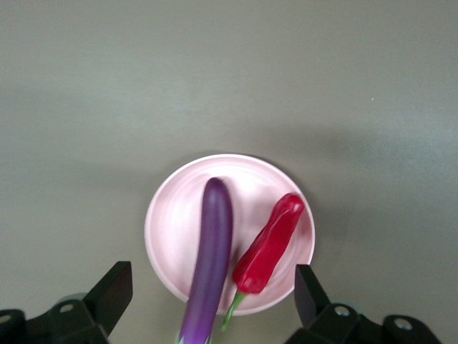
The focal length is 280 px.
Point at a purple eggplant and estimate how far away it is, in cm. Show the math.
Pixel: (215, 241)
Endpoints: (197, 260), (227, 266)
Apparent size = √((227 - 197)² + (266 - 260)²) = 31 px
Physical size ≈ 3.4 cm
Distance = focal length × physical size / apparent size = 280 × 3.4 / 31 = 30.7 cm
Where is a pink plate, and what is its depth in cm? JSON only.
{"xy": [256, 184], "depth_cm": 32.6}
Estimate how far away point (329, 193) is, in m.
0.328
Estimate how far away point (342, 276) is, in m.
0.344
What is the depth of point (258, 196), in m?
0.329
